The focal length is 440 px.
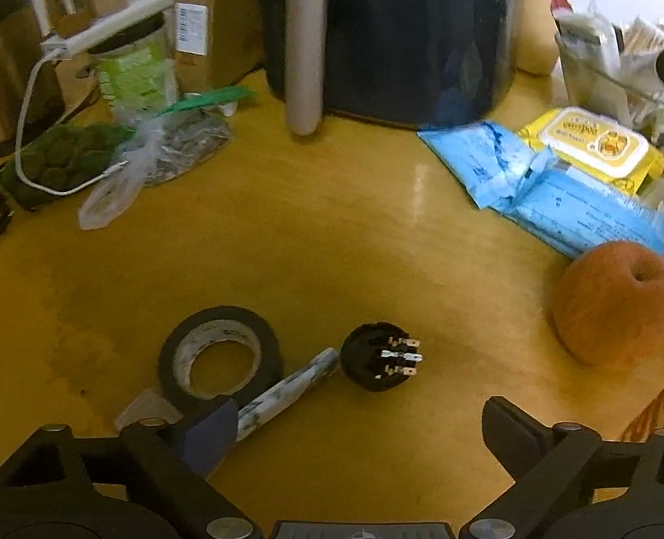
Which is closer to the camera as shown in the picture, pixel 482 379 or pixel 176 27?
pixel 482 379

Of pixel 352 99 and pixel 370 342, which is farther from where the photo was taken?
pixel 352 99

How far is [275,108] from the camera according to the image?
472mm

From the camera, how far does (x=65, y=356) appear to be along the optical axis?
0.27 meters

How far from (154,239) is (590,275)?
31.5 cm

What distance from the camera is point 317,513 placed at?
0.20 m

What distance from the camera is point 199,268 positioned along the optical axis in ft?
1.05

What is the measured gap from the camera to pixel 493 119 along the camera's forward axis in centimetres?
43.5

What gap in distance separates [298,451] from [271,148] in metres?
0.29

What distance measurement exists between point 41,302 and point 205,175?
185 mm

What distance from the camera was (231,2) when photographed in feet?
1.37

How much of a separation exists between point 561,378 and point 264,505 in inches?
7.34

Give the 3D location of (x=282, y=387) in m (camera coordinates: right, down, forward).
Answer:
(-0.027, 0.062, 0.230)

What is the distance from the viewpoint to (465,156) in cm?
36.2

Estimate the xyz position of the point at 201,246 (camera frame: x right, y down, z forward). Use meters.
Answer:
(-0.100, -0.018, 0.334)

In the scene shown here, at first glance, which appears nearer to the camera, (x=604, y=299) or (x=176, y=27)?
(x=604, y=299)

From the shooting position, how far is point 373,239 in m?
0.33

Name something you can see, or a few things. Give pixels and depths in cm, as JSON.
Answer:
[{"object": "black air fryer", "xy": [390, 0], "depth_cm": 32.3}, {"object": "black tape roll", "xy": [218, 353], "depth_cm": 26.9}, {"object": "orange fruit", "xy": [615, 303], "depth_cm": 20.5}, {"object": "speckled stick", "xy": [287, 392], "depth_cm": 23.0}, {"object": "small black plug", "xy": [379, 358], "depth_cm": 23.6}]
